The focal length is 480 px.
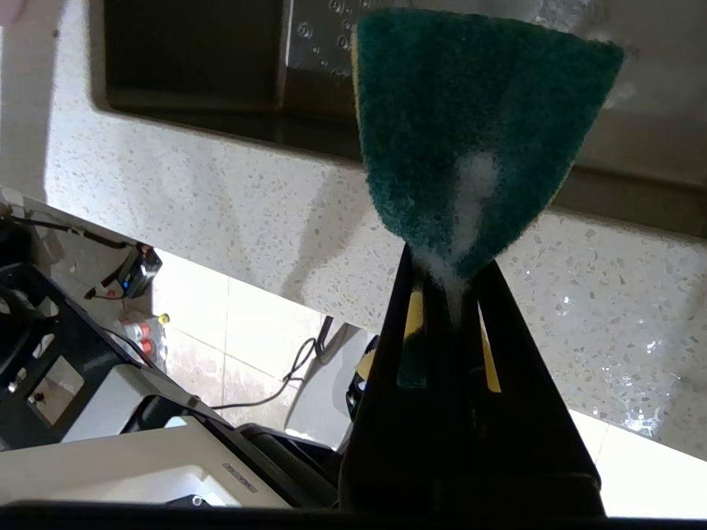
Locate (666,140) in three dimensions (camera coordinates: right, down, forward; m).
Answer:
(0.254, -0.101, 0.363)

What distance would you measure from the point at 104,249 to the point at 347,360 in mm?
1274

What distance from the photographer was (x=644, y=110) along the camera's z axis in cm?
36.4

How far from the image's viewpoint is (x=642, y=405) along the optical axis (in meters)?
0.23

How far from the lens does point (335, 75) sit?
20.59 inches

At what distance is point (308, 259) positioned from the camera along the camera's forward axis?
1.058 ft

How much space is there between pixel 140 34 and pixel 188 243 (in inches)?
7.71

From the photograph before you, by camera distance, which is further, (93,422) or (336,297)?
(93,422)

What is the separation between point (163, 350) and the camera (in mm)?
1845

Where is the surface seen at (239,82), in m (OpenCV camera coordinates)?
(-0.119, -0.194, 0.519)

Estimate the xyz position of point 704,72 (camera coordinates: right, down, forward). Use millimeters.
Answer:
(269, -148, 338)

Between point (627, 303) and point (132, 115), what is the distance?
1.268 ft

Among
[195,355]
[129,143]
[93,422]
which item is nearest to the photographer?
[129,143]

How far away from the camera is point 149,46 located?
0.44 metres

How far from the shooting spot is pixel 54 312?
56.8 centimetres

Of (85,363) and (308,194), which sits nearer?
(308,194)

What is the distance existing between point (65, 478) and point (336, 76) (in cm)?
43.0

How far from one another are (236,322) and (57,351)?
1.10 m

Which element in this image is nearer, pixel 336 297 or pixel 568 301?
pixel 568 301

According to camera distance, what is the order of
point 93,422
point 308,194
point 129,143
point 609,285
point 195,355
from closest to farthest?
point 609,285 < point 308,194 < point 129,143 < point 93,422 < point 195,355

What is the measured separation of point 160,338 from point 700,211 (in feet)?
6.00

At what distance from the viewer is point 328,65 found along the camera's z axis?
0.52m

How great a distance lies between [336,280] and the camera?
314 mm
